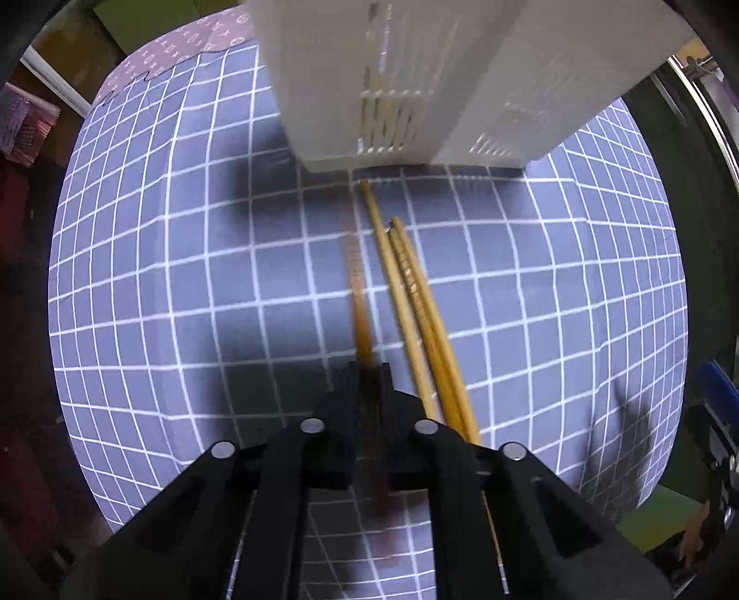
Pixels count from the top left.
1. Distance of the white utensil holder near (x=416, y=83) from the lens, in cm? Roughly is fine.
That's 7 centimetres.
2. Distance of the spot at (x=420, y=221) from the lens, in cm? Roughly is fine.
That's 14 centimetres.
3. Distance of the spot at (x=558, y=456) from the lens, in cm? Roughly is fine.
That's 13 centimetres.
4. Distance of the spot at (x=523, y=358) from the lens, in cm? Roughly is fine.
That's 14 centimetres.
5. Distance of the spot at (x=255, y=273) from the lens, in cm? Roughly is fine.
That's 13 centimetres.
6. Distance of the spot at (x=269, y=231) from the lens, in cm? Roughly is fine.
That's 13 centimetres.
